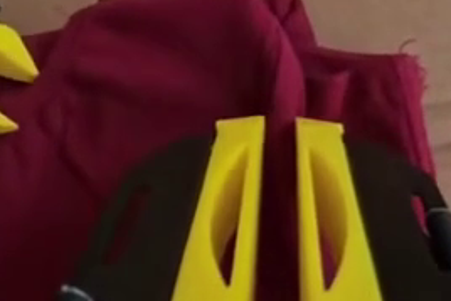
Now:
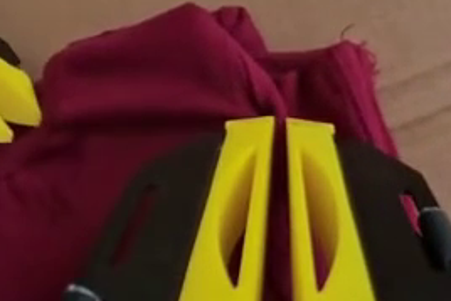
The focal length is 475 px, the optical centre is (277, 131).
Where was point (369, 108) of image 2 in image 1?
[418, 125]
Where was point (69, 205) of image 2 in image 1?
[88, 171]
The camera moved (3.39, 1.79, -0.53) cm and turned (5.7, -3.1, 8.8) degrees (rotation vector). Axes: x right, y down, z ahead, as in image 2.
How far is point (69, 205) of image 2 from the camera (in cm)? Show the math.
In image 1: (88, 171)
Lens distortion: too large to triangulate
Depth ≈ 24.5 cm
